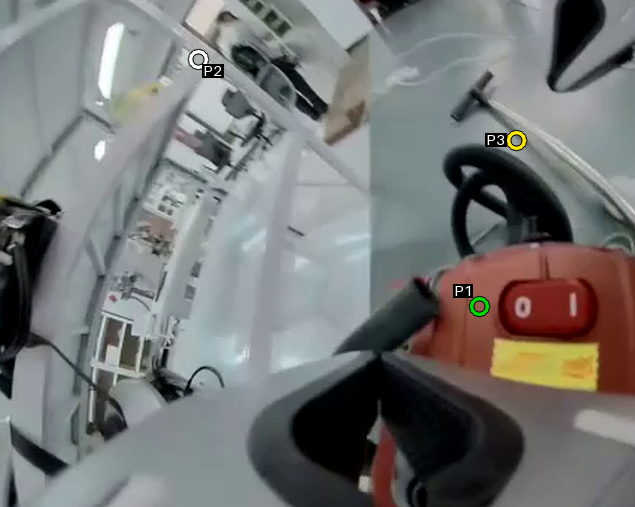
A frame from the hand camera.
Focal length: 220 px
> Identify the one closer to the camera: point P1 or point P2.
point P1
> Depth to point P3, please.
46.3 cm
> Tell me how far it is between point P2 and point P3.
96.6 cm
